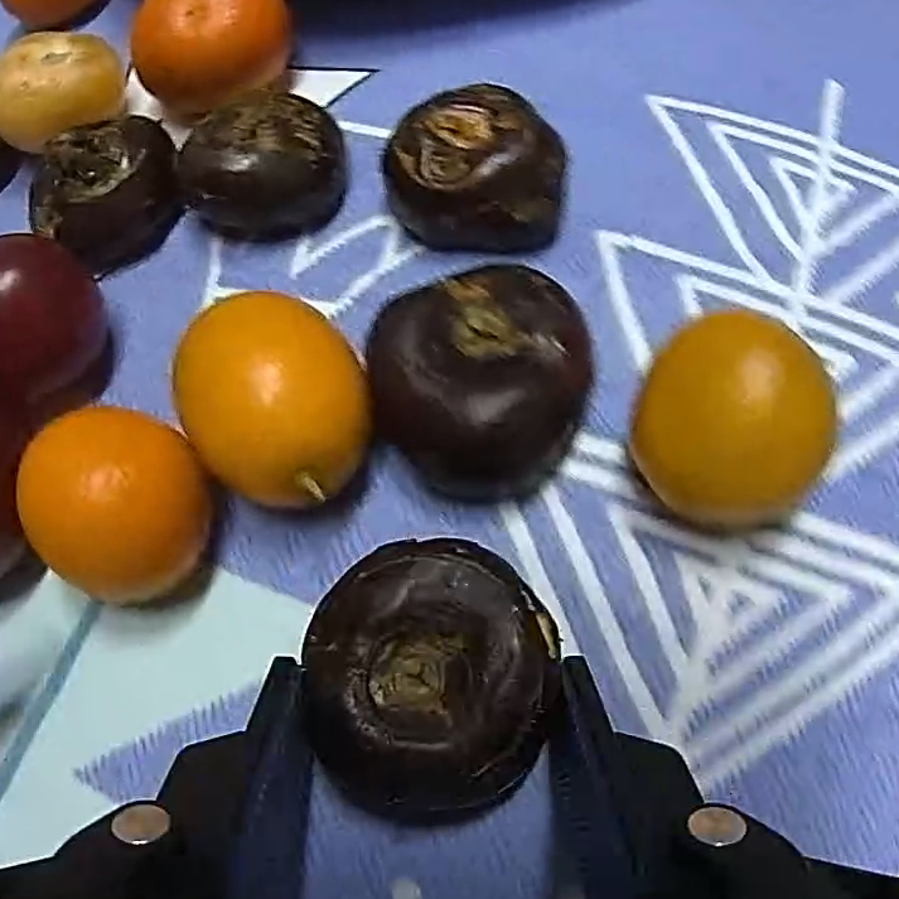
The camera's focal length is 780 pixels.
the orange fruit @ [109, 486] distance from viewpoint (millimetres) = 122
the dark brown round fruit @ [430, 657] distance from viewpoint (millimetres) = 108
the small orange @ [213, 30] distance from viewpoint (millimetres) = 170
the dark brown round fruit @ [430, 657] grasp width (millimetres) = 38
